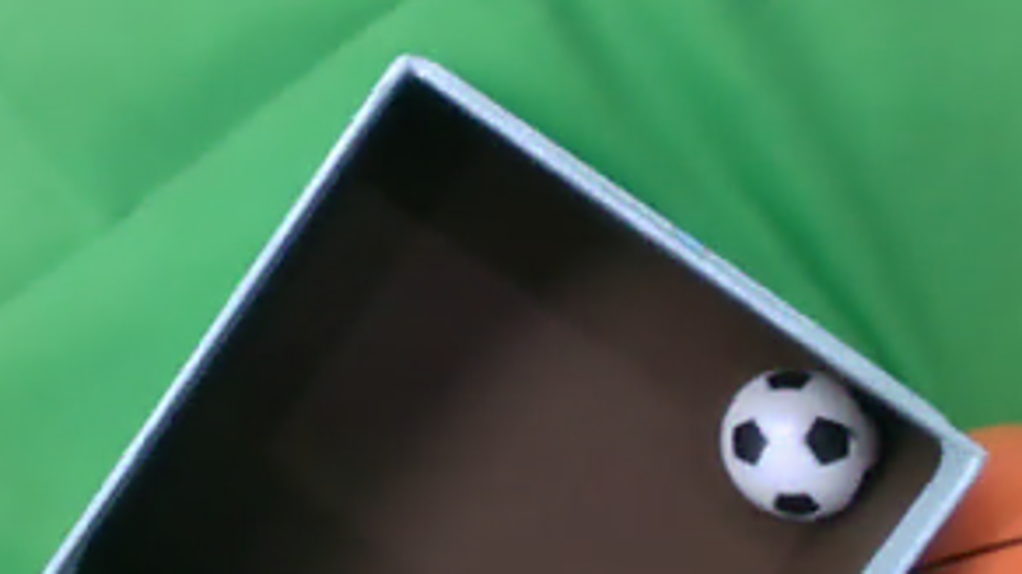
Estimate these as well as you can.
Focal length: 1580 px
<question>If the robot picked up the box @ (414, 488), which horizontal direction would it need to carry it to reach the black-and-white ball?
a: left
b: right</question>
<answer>b</answer>
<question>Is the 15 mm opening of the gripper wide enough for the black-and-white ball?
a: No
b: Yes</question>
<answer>a</answer>
